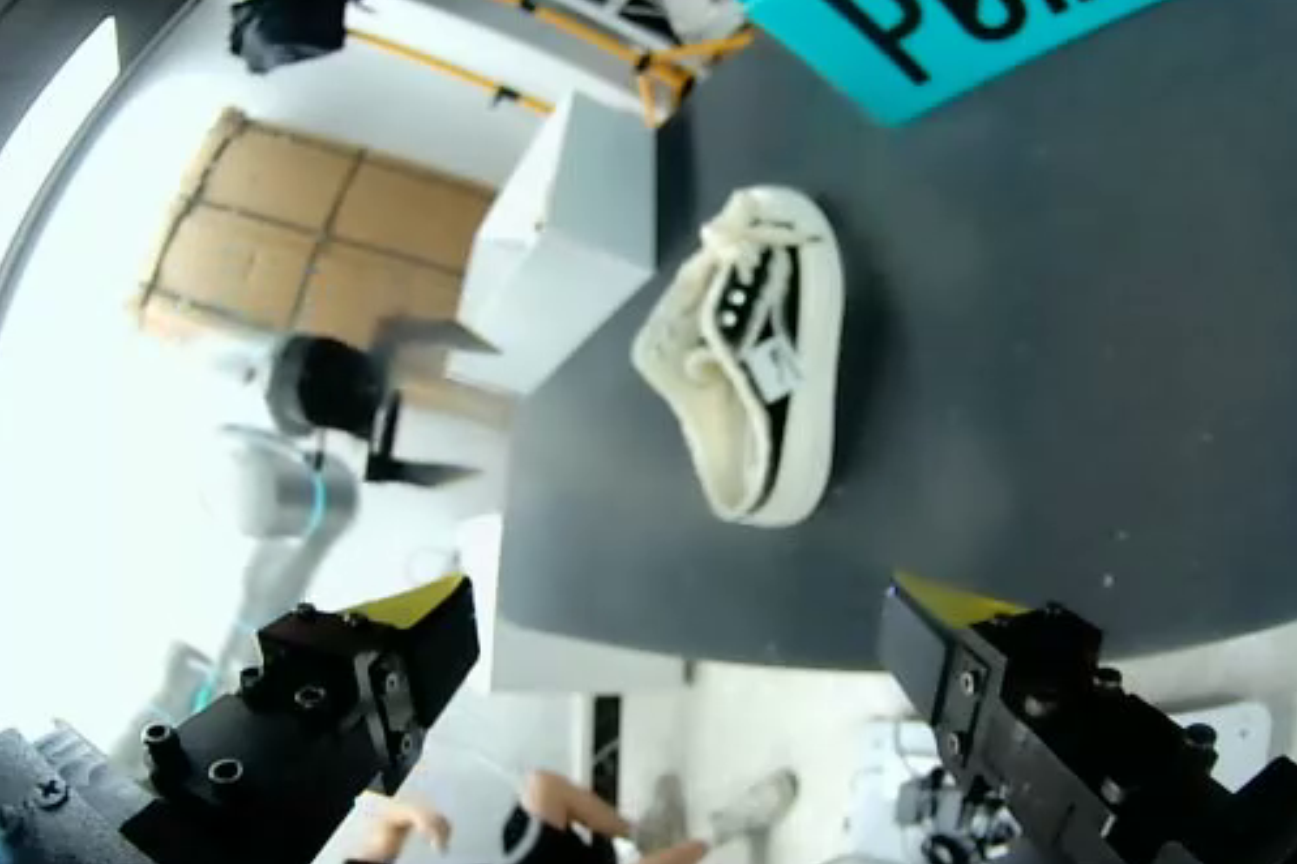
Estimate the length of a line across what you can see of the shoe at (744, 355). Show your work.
True size ≈ 13.7 cm
Edges: (635, 347), (835, 362)
Size in pixels = √((835 − 635)² + (362 − 347)²) = 201 px
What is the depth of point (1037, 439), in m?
0.237
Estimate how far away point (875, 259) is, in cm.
35.9
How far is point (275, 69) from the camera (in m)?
1.125
